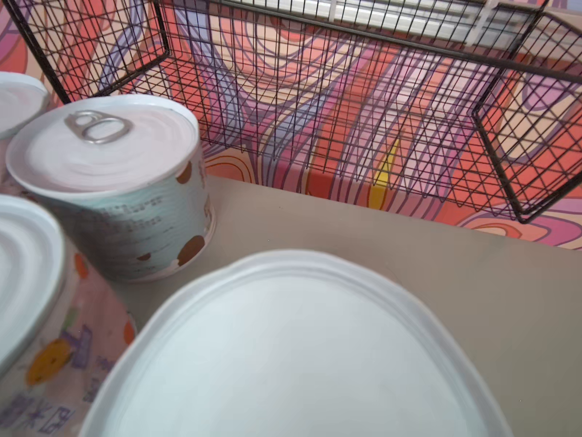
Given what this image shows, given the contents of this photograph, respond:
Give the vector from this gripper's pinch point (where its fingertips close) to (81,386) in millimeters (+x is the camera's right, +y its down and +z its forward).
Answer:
(-67, 2, -15)

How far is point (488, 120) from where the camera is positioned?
30.9 cm

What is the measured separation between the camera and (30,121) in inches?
4.62

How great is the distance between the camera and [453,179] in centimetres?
37.3

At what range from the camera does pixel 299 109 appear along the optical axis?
35.4 cm

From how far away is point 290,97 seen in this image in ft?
1.133

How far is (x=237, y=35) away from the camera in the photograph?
12.08 inches

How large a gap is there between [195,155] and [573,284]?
0.241 m

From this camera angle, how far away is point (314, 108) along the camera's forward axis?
34.8 cm

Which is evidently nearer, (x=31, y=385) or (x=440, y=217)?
(x=31, y=385)

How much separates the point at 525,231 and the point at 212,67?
21.39 inches

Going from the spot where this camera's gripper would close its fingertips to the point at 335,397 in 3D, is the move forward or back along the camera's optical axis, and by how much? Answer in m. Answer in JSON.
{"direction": "back", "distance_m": 0.027}

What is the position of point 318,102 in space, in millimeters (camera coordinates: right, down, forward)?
(38, -151, 341)

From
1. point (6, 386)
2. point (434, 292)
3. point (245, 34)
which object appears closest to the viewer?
point (6, 386)

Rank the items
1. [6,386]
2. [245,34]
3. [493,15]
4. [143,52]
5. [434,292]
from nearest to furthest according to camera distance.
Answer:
[6,386], [434,292], [493,15], [245,34], [143,52]

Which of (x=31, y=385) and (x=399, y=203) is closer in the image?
(x=31, y=385)

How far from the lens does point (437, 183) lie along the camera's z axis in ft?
1.256

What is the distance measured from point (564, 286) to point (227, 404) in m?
0.211

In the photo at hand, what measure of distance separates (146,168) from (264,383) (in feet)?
0.304

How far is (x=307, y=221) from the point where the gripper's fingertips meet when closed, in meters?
0.094

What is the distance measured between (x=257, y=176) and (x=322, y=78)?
194mm

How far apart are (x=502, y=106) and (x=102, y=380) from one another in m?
0.429

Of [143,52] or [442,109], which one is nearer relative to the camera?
[442,109]

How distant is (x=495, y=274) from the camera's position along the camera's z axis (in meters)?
0.160

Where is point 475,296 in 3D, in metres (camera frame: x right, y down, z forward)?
(0.111, 0.044, 0.148)

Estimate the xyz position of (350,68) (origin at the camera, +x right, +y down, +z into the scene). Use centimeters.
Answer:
(7.4, -17.6, 30.6)

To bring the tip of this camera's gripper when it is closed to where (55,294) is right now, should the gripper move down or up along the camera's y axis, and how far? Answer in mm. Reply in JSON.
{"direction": "up", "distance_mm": 30}
